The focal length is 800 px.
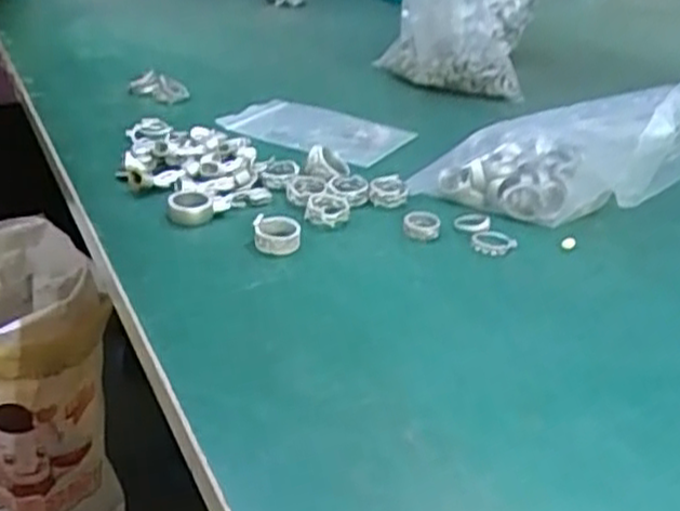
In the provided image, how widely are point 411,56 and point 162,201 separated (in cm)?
32.1

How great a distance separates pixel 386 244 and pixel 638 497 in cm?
19.3

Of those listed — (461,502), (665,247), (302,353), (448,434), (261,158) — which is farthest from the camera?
(261,158)

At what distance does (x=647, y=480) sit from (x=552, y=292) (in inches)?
5.13

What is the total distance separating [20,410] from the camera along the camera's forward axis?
686 millimetres

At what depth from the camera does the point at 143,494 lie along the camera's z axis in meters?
1.159

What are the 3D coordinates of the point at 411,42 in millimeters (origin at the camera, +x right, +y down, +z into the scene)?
(64, -190, 713)

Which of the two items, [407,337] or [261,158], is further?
[261,158]

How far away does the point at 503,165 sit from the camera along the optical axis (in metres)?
0.482

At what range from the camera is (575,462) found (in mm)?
304

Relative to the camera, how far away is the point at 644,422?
327mm

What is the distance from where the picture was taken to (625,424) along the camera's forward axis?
1.065ft

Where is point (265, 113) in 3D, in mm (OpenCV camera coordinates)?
(-56, -107, 595)

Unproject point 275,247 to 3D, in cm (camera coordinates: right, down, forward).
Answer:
(-3.5, -0.4, 42.3)

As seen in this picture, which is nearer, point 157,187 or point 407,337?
point 407,337

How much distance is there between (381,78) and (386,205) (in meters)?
0.290

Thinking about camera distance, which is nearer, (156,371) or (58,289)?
(156,371)

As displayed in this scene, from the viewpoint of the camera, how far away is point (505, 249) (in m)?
0.447

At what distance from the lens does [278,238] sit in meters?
0.423

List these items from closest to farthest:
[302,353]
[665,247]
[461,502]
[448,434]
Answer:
1. [461,502]
2. [448,434]
3. [302,353]
4. [665,247]

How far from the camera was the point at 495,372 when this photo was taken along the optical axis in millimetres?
349

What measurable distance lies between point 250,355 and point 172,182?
16.7 centimetres

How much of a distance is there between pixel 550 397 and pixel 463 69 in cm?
38.9
